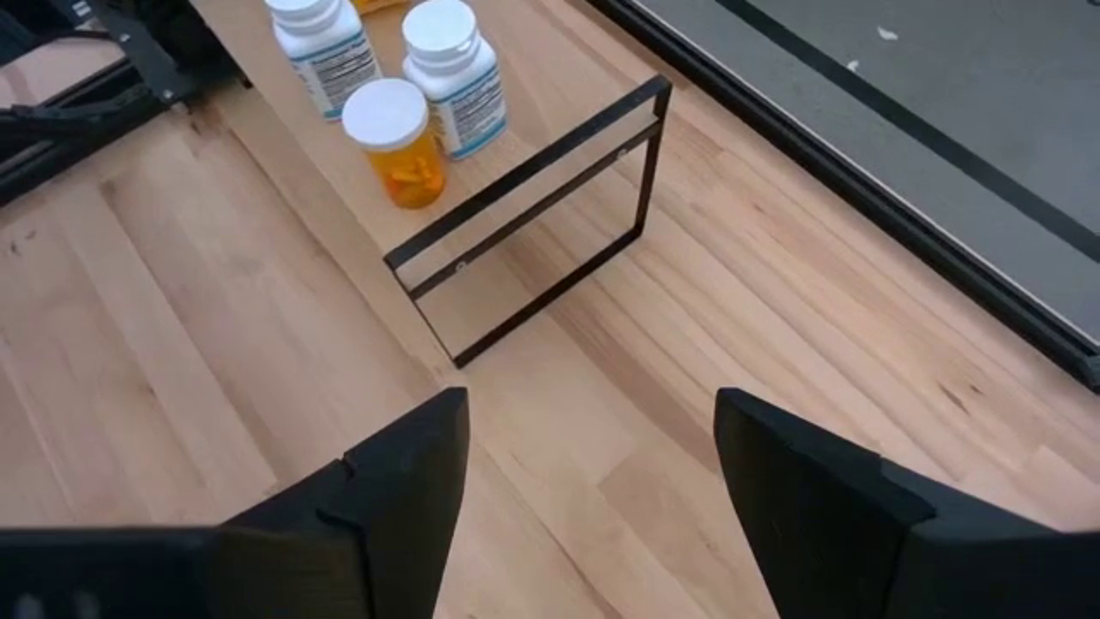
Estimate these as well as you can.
The real width of the orange medicine bottle at pixel (387, 104) is roughly 3.9 centimeters.
The white-capped bottle at pixel (449, 66) lies at roughly 29.6 centimeters from the camera.
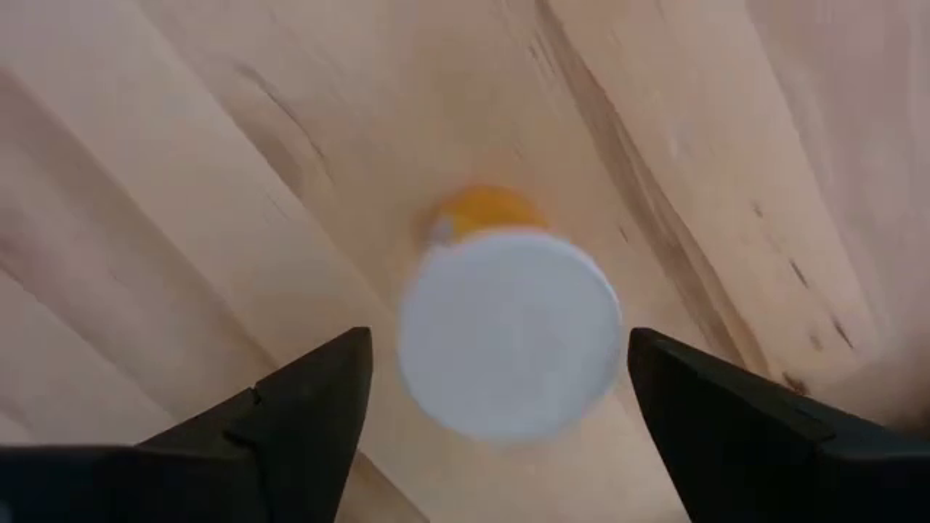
The real width of the white cap at pixel (515, 347) is roughly 4.2 centimeters.
The white cap at pixel (515, 347) lies at roughly 9.1 centimeters from the camera.
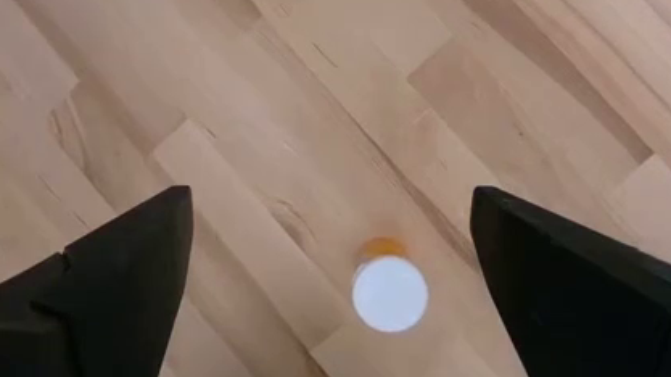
The white cap at pixel (391, 289) lies at roughly 31.2 centimeters from the camera.
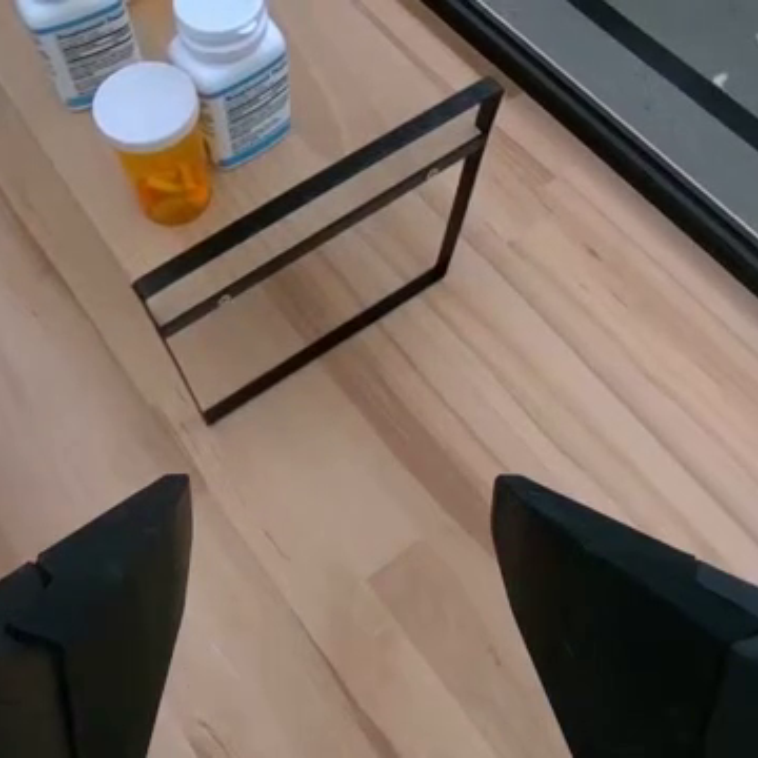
The white cap at pixel (148, 93) lies at roughly 29.5 centimeters from the camera.
